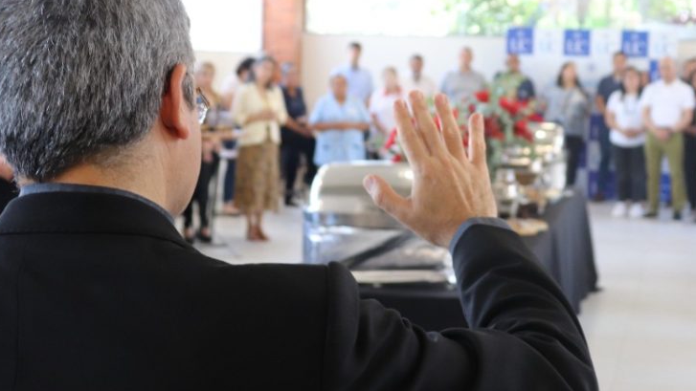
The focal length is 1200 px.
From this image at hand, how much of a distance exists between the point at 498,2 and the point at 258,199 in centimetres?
713

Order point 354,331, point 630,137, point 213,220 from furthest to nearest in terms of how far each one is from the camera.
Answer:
point 630,137 > point 213,220 > point 354,331

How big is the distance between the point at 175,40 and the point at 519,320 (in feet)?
1.22

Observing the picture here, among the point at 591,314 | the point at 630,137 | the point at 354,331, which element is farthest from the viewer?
the point at 630,137

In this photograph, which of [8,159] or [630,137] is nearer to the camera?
[8,159]

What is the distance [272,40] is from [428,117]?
48.1ft

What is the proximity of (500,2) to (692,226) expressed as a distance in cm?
520

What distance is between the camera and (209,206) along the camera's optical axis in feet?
30.9

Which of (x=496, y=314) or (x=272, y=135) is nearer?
(x=496, y=314)

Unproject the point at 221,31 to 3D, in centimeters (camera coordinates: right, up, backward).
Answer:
(-152, 198, -1435)

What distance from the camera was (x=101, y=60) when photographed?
949 mm

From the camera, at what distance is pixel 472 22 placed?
15.6 meters

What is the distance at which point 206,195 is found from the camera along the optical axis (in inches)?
355

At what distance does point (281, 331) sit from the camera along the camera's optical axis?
0.88 m

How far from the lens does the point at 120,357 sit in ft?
2.89

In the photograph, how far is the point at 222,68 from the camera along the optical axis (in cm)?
1387

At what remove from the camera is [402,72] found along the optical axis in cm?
1542

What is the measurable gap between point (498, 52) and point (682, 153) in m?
4.26

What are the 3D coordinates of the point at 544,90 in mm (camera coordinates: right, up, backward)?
(2274, 1219, -13755)

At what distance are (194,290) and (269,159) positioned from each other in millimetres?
8740

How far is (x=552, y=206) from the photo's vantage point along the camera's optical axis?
21.2 feet

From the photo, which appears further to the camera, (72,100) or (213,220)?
(213,220)

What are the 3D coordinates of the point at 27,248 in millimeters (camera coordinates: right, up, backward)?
(-245, -40, -925)
